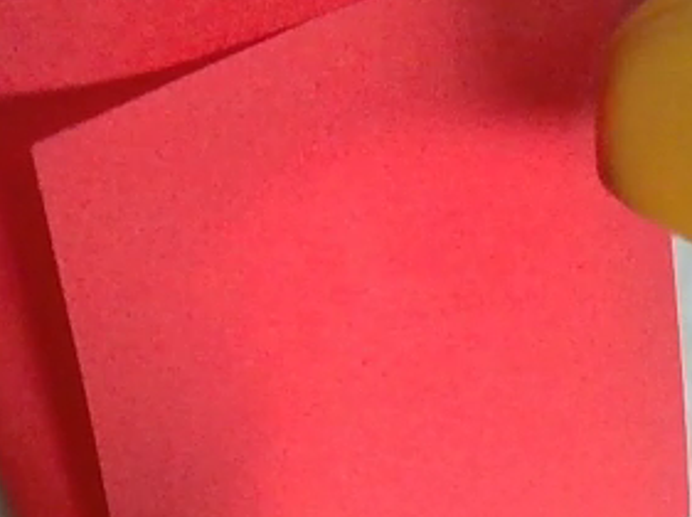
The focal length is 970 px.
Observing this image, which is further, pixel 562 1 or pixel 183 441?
pixel 562 1

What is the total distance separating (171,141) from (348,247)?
0.022 meters

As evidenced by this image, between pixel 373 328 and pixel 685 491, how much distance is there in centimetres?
8.2

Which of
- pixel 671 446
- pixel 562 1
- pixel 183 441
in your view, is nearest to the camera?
pixel 183 441

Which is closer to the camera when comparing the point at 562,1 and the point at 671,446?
the point at 562,1

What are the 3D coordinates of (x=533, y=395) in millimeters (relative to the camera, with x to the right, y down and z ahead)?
(22, 17, 118)

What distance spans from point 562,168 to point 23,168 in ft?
0.224

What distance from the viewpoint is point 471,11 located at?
3.98 inches

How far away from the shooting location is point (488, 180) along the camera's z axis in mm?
107

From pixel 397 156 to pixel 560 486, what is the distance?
0.179 feet

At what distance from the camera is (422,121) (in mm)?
98

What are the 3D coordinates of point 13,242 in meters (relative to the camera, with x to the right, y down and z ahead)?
(-0.023, -0.001, 0.067)

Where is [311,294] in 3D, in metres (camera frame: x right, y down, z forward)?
(-0.003, 0.003, 0.089)

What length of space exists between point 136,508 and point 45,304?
19 millimetres

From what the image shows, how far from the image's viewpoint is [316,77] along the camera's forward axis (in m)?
0.087

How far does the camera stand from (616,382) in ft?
0.435

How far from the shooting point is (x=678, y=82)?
84 mm

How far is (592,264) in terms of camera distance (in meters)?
0.124

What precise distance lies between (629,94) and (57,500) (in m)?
0.059

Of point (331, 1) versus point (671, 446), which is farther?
point (671, 446)

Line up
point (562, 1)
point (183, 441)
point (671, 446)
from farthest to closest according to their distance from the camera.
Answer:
point (671, 446)
point (562, 1)
point (183, 441)

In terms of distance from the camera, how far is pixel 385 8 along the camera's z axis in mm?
92

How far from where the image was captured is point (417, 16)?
0.095 meters
